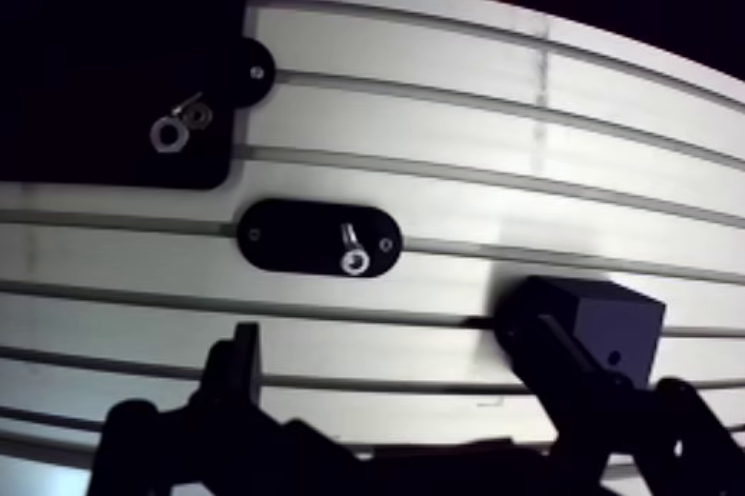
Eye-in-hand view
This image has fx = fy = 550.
**Question:** How wide is the small black oval holder at (318,237), so I know how far to open the claw? I need it in inches.
**Answer:** About 1.8 inches, judging by the image.

**Question:** Estimate how far from the lens the dark blue cube at (597,328) is. I need it in inches.
**Answer:** The dark blue cube at (597,328) sits about 11.8 inches away.

**Question:** How long would the small black oval holder at (318,237) be if I held it up to a ruler? I need it in inches.
**Answer:** Roughly 4.2 inches at its longest.

**Question:** Distance of the small black oval holder at (318,237) from the lens? I need it in inches.
**Answer:** Maybe 13.4 inches.

